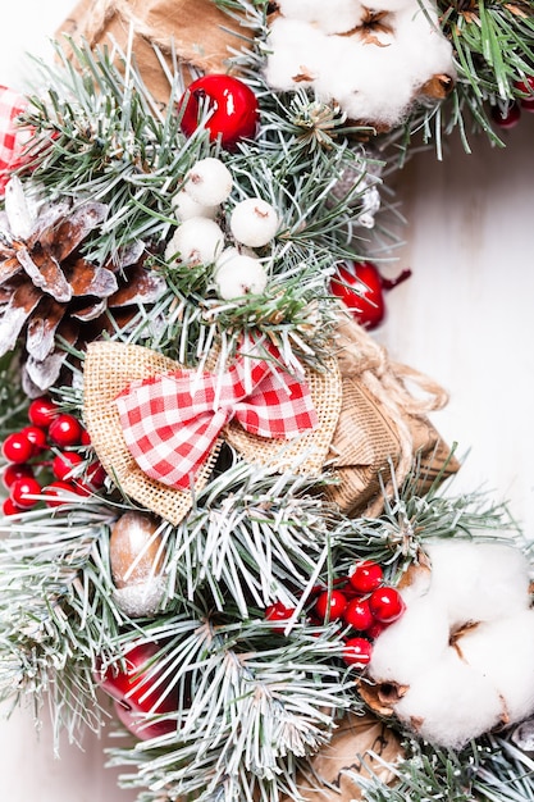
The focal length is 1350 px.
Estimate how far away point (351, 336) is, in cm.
55.9
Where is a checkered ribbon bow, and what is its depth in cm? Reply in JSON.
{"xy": [202, 413], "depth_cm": 50.9}
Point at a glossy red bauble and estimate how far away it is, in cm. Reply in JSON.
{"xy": [140, 692], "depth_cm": 52.5}
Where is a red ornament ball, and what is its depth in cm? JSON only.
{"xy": [219, 109], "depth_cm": 52.2}
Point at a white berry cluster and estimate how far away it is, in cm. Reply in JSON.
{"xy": [213, 236], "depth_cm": 50.7}
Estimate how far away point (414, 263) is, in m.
0.648
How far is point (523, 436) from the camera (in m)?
0.626
